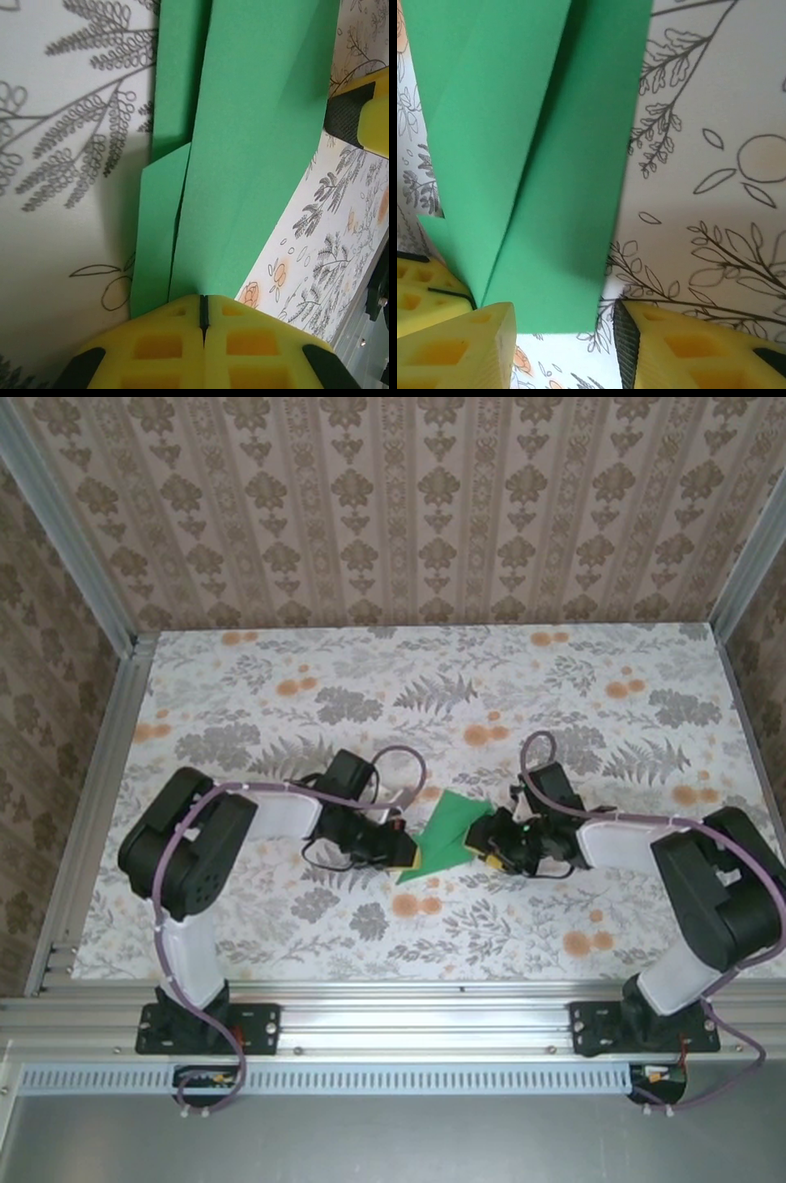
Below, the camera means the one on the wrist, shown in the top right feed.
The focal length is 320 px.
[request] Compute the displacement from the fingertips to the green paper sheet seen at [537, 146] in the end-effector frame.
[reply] Looks like 0.9 centimetres to the left, 4.6 centimetres up and 1.8 centimetres forward.
